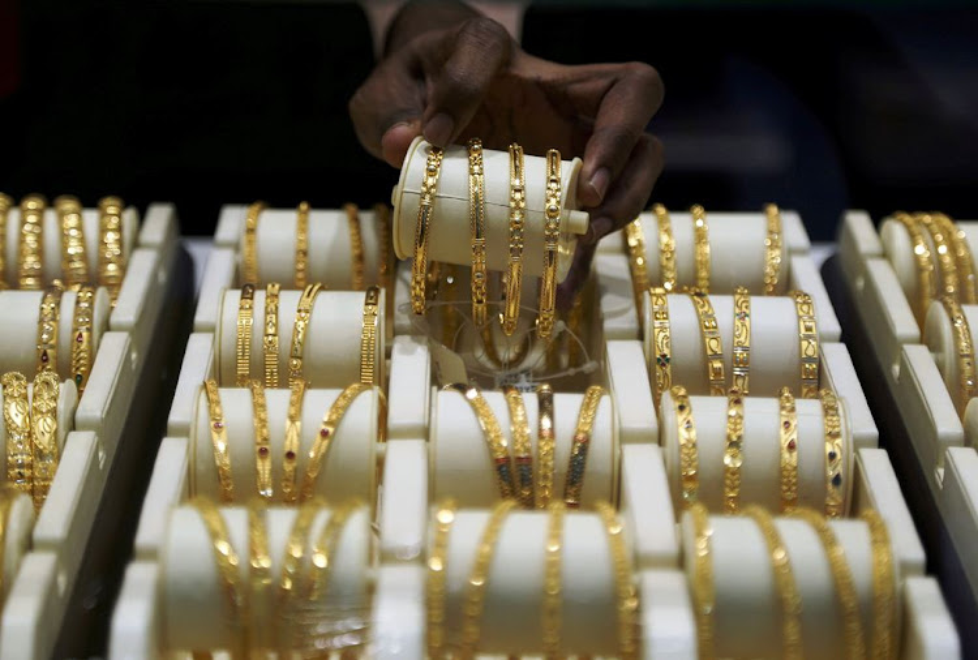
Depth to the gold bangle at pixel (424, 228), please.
629 millimeters

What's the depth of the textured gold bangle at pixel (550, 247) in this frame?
631 millimeters

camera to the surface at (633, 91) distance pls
667 millimeters

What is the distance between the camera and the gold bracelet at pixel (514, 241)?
630 millimeters

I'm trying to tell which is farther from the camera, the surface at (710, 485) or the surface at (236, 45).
The surface at (236, 45)

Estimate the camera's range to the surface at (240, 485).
610 millimeters

